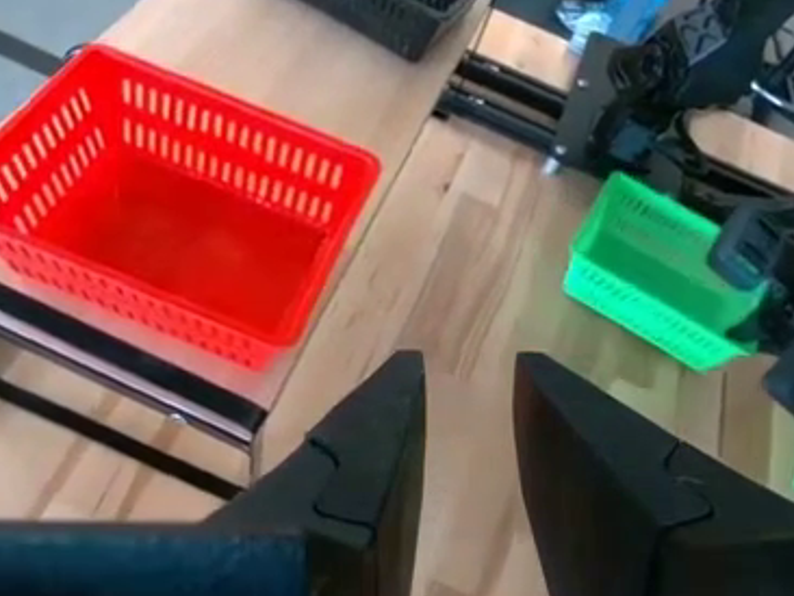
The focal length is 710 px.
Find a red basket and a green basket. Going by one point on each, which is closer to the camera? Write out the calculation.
Red basket: pixel (148, 193), depth ≈ 37.3 cm
Green basket: pixel (641, 278), depth ≈ 58.6 cm
Comparison: 37.3 < 58.6
Answer: red basket
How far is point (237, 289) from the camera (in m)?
0.353
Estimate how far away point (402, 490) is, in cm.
6.9
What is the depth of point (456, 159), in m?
0.649
